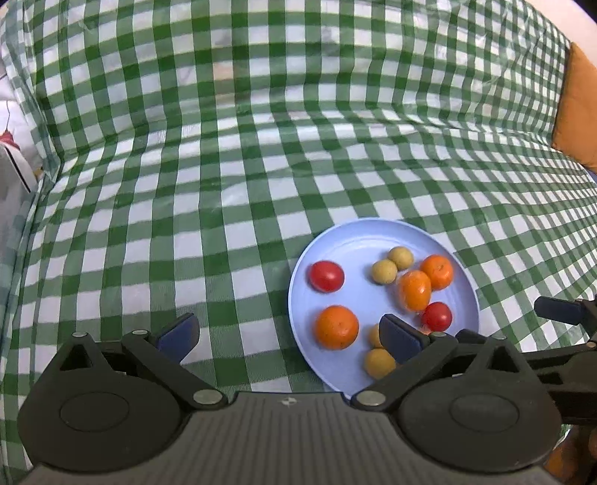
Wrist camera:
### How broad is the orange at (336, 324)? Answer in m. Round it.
Approximately 0.04 metres.

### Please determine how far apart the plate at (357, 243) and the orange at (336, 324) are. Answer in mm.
Roughly 107 millimetres.

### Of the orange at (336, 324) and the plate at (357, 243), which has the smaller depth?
I'd say the orange.

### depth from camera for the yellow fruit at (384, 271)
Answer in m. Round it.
Close to 0.26 metres.

